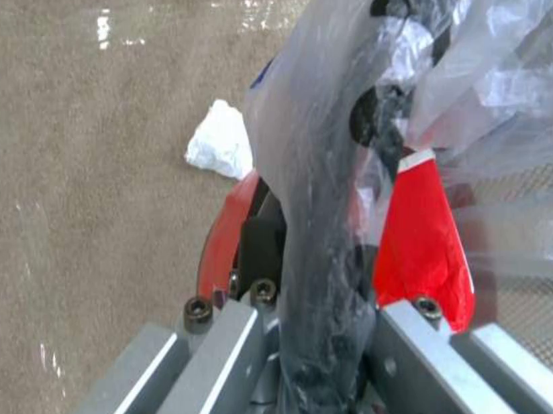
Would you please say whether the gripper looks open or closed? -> I'm afraid it's hard to say for certain, because the clear plastic between the jaws hides whether they are gripping anything.
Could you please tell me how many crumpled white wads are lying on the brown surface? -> Just one.
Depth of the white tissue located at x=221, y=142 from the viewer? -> 46.2 cm
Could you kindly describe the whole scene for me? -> The view looks past grey metal gripper parts with dark bolts towards a brown, speckled surface with some shiny reflections. Crumpled clear plastic with dark patches runs through the middle and upper right, with a bright red piece that looks like a wrapper beside it. A small crumpled white item lies on the surface to the left of the plastic.
